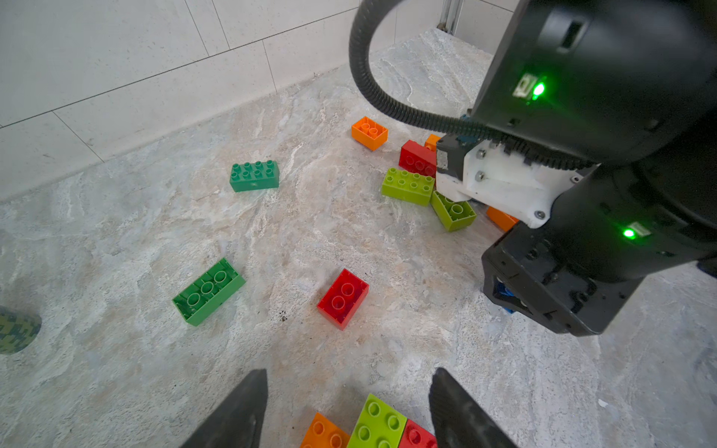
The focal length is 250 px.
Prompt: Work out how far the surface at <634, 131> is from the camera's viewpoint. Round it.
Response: roughly 4 inches

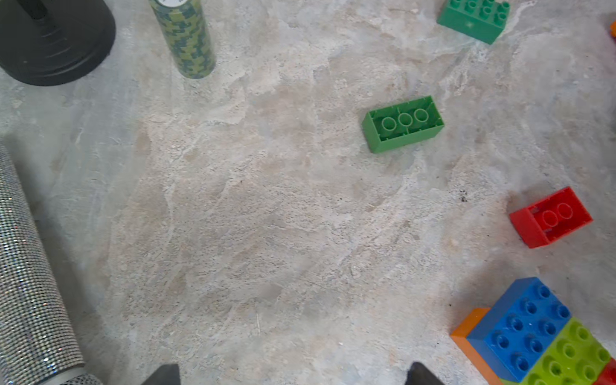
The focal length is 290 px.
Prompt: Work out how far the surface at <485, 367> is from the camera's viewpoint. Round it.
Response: roughly 8 inches

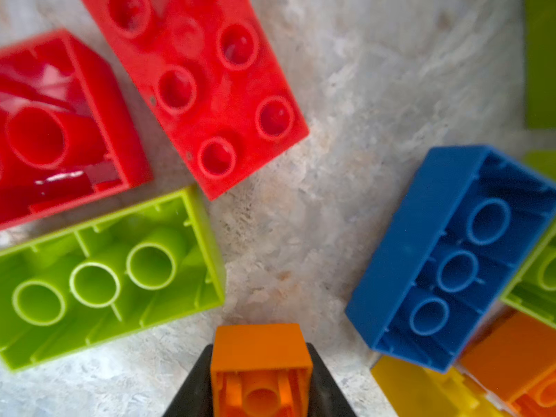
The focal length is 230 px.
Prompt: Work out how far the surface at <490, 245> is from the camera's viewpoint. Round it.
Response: roughly 3 inches

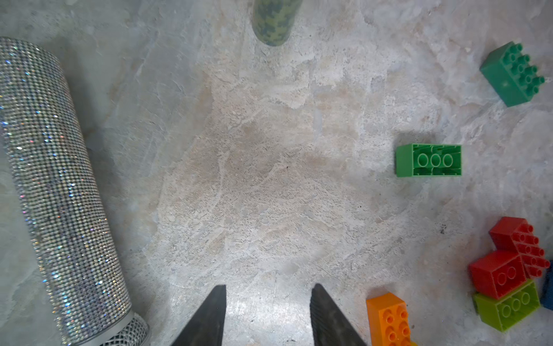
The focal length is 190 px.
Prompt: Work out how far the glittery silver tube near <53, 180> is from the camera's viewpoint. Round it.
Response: roughly 5 inches

